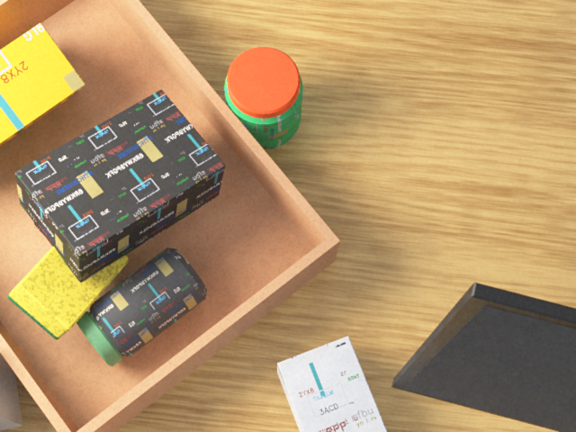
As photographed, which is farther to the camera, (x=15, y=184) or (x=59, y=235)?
(x=15, y=184)

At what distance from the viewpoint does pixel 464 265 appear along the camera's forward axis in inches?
39.47

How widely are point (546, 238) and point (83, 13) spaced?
533 millimetres

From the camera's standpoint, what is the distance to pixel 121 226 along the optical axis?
877 mm

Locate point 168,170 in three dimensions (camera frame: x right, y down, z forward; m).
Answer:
(-0.107, -0.041, 0.909)

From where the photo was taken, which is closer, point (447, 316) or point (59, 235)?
point (447, 316)

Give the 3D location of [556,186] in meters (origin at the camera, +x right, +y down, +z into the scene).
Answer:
(0.272, -0.030, 1.027)

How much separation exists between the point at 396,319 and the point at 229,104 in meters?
0.262

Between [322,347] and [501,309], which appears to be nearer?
[501,309]

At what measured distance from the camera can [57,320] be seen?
896mm

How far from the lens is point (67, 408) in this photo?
95.4 centimetres

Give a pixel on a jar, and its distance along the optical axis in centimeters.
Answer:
(142, 306), 92.2 centimeters

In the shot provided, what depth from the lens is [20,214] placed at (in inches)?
39.69

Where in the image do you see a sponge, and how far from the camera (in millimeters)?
[59,292], 904 millimeters

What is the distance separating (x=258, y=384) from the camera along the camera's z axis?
966mm

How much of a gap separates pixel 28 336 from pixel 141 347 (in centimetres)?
11.6

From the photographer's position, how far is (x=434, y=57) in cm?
106.7

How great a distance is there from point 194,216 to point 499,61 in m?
0.359

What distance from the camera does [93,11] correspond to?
42.26 inches
